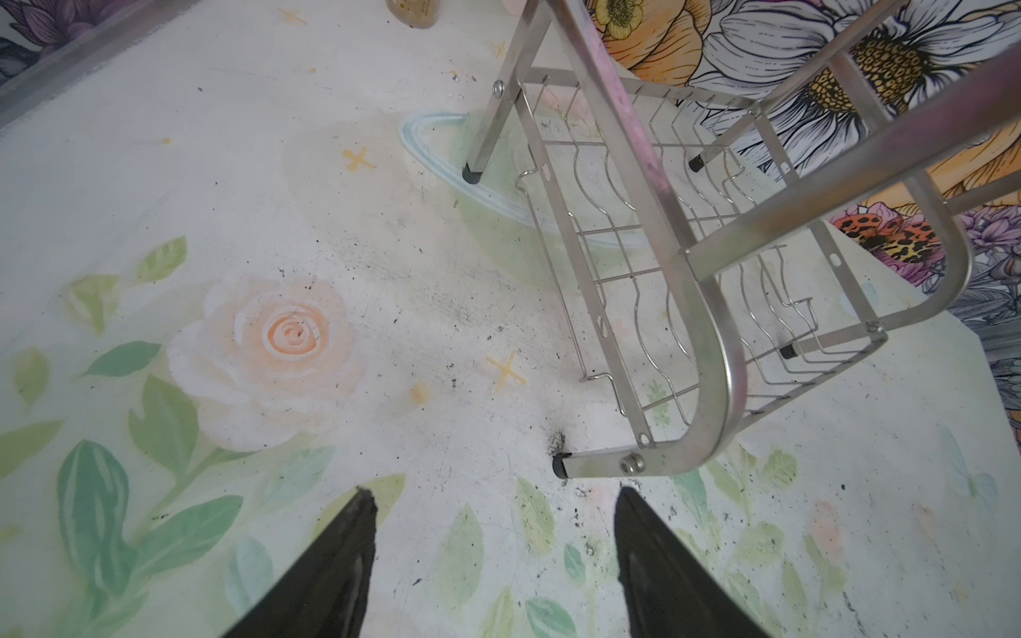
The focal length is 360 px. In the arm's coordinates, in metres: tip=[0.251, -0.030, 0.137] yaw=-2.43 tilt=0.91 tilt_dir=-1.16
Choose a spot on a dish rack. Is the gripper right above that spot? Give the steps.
Dish rack: pixel (675, 227)
Spot straight below the gripper: (419, 486)
Offset right in the picture ≈ 0.064 m
Offset up in the picture ≈ 0.088 m
Picture right, in the arm's axes = (cos(yaw), sin(yaw)) = (cos(-2.43), sin(-2.43)) = (-0.757, -0.653)
Picture up, in the arm's axes = (-sin(yaw), cos(yaw)) = (0.653, -0.757)
Move = offset right × picture right + offset up × picture up = 0.064 × (-0.757, -0.653) + 0.088 × (0.653, -0.757) = (0.009, -0.108) m
Target = tip + move = (0.251, -0.030) + (0.009, -0.108) = (0.260, -0.138) m
Length of the move = √(0.009² + (-0.108)²) = 0.108 m
Lined up (within 0.02 m)? 0.108 ≥ 0.02, so no
